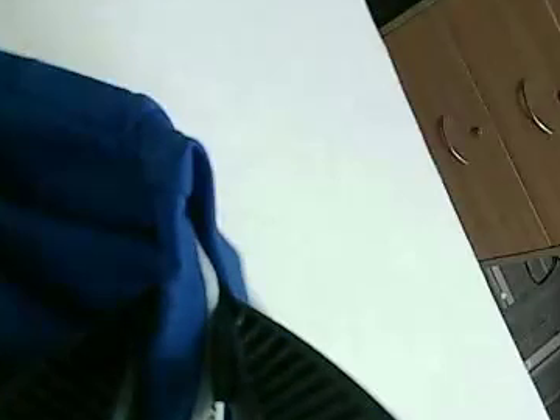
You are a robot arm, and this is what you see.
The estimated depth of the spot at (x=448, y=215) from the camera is 48.5 cm.
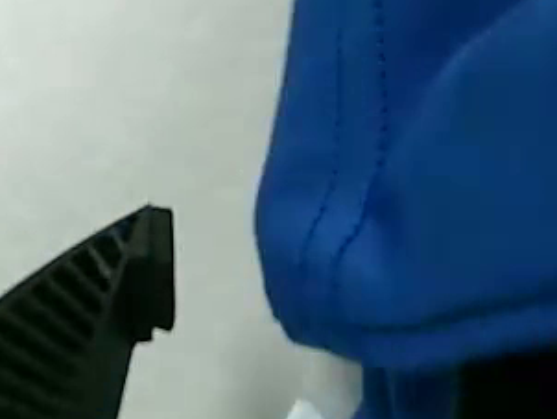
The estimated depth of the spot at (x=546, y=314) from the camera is 9.6 cm.
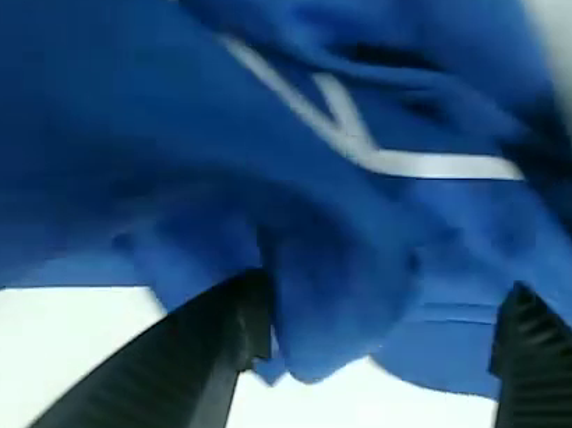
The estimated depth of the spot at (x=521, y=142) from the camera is 14.8 cm.
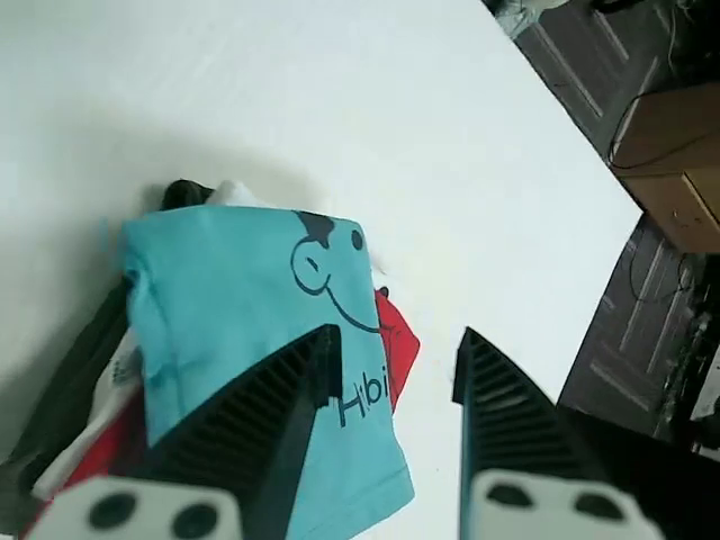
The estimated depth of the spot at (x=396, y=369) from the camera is 29.7 cm.
